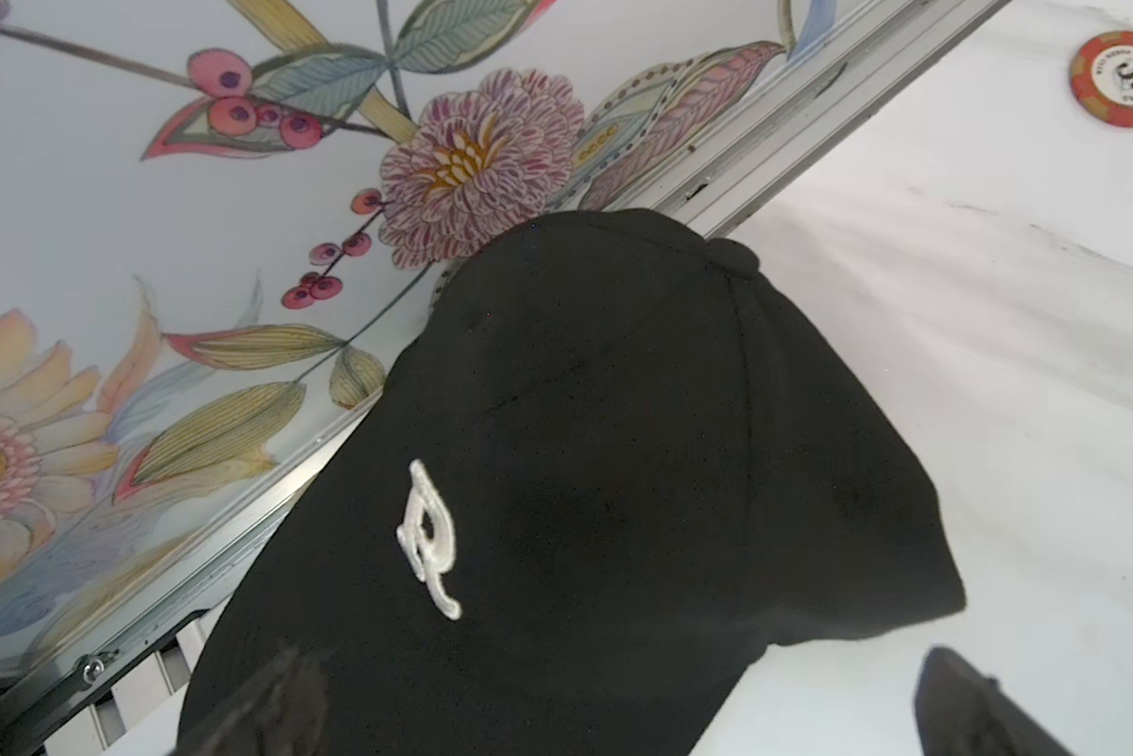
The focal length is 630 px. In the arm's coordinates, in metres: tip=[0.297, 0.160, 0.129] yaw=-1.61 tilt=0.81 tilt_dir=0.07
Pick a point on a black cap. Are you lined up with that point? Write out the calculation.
Black cap: pixel (620, 496)
Spot straight below the gripper: (661, 621)
Offset right in the picture ≈ -0.005 m
Offset up in the picture ≈ 0.030 m
Picture right, in the arm's axes = (cos(yaw), sin(yaw)) = (cos(-1.61), sin(-1.61)) = (-0.039, -0.999)
Picture up, in the arm's axes = (-sin(yaw), cos(yaw)) = (0.999, -0.039)
Move = offset right × picture right + offset up × picture up = -0.005 × (-0.039, -0.999) + 0.030 × (0.999, -0.039) = (0.030, 0.004) m
New position = tip + move = (0.297, 0.160) + (0.030, 0.004) = (0.327, 0.164) m
Length of the move = √(0.030² + 0.004²) = 0.030 m
Lined up (within 0.02 m)? 0.030 ≥ 0.02, so no
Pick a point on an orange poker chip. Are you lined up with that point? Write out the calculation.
Orange poker chip: pixel (1129, 79)
Spot straight below the gripper: (661, 621)
Offset right in the picture ≈ 0.184 m
Offset up in the picture ≈ 0.180 m
Picture right, in the arm's axes = (cos(yaw), sin(yaw)) = (cos(-1.61), sin(-1.61)) = (-0.039, -0.999)
Picture up, in the arm's axes = (-sin(yaw), cos(yaw)) = (0.999, -0.039)
Move = offset right × picture right + offset up × picture up = 0.184 × (-0.039, -0.999) + 0.180 × (0.999, -0.039) = (0.173, -0.191) m
New position = tip + move = (0.297, 0.160) + (0.173, -0.191) = (0.470, -0.031) m
Length of the move = √(0.173² + (-0.191)²) = 0.258 m
Lined up (within 0.02 m)? 0.258 ≥ 0.02, so no
